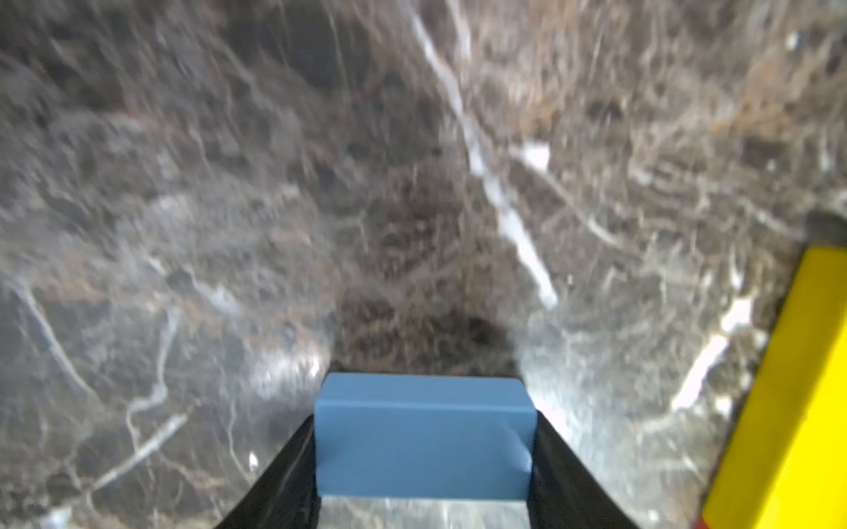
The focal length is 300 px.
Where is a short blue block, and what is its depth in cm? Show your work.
Pixel: (410, 436)
Opposite edges: (315, 433), (533, 439)
Size in the image = √((533 − 315)² + (439 − 433)²) = 218 px
Real size ≈ 5.9 cm
Distance = focal length × real size ÷ size in the image = 300 × 5.9 ÷ 218 = 8.1 cm
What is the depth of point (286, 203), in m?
0.084
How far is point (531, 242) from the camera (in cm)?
8.7
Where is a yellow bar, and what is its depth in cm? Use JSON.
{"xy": [757, 478], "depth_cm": 9.0}
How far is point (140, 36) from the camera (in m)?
0.077
